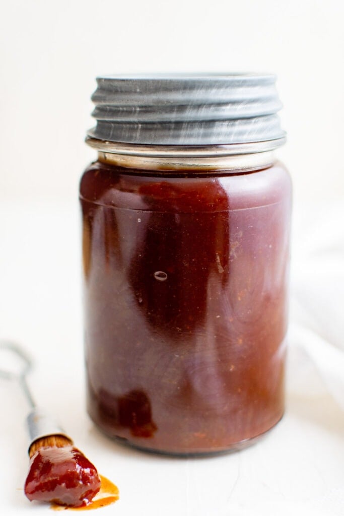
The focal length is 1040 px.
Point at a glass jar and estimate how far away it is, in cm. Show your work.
Pixel: (186, 263)
Edge pixels: (186, 77), (186, 454)
Span in pixels = 454 - 77 = 377 px
Actual span: about 13.9 cm
Depth = focal length * actual span / span in pixels = 1040 * 13.9 / 377 = 38.3 cm
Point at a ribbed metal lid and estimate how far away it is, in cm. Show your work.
Pixel: (187, 109)
Edge pixels: (93, 111), (281, 106)
Span in pixels = sqrt((281 - 93)^2 + (111 - 106)^2) = 188 px
Actual span: about 6.6 cm
Depth = focal length * actual span / span in pixels = 1040 * 6.6 / 188 = 36.5 cm
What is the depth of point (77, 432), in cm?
42.0
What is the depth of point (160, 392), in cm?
39.0
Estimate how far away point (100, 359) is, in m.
0.404
